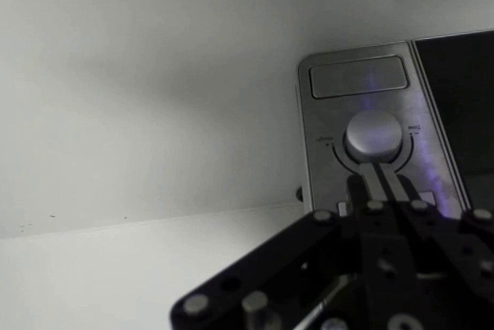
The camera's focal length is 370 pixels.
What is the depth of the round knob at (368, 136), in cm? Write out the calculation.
Actual size ≈ 3.0 cm
Edges: (345, 136), (401, 136)
Size in pixels = 401 - 345 = 56 px
Depth = focal length × actual size / size in pixels = 370 × 3.0 / 56 = 19.8 cm
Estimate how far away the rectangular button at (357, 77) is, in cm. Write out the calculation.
Actual size ≈ 5.9 cm
Edges: (311, 83), (404, 71)
Size in pixels = √((404 - 311)² + (83 - 71)²) = 94 px
Depth = focal length × actual size / size in pixels = 370 × 5.9 / 94 = 23.2 cm
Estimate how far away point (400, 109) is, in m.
0.217
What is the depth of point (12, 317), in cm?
47.9
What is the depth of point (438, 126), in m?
0.209
